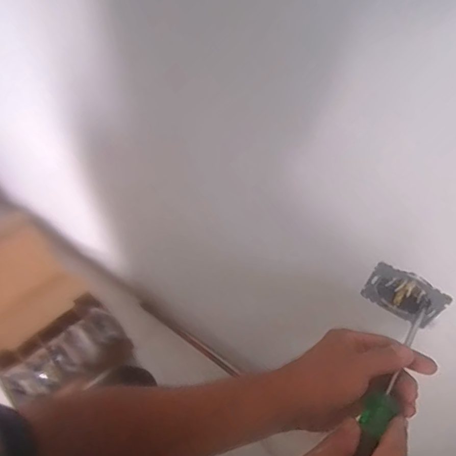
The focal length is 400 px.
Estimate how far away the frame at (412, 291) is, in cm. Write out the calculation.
Edges: (370, 274), (440, 313)
True span ≈ 8.4 cm
Apparent span = √((440 - 370)² + (313 - 274)²) = 80 px
Depth = focal length · true span / apparent span = 400 · 8.4 / 80 = 42.0 cm
